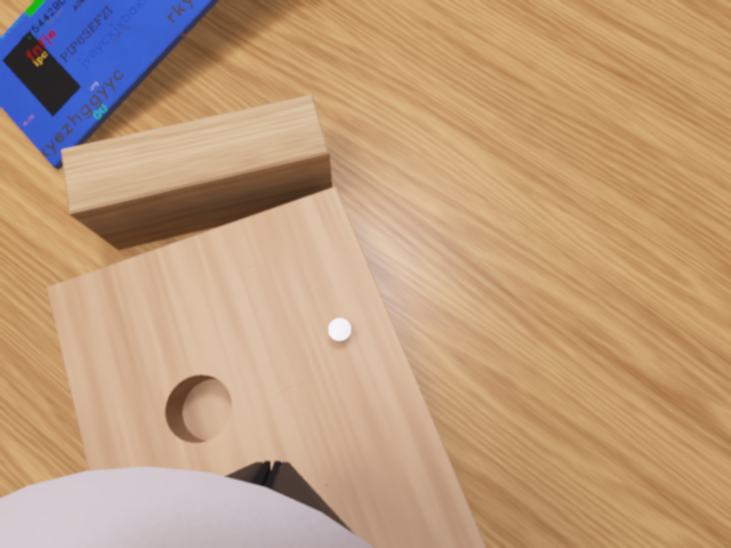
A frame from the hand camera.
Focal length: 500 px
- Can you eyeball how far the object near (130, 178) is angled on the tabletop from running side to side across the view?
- 15 degrees.
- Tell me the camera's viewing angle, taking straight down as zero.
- 16 degrees.
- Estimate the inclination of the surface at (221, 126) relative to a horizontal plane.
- 0 degrees.
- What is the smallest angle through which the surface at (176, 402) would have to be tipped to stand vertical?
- 0 degrees.
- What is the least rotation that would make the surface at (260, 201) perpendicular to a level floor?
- 0 degrees.
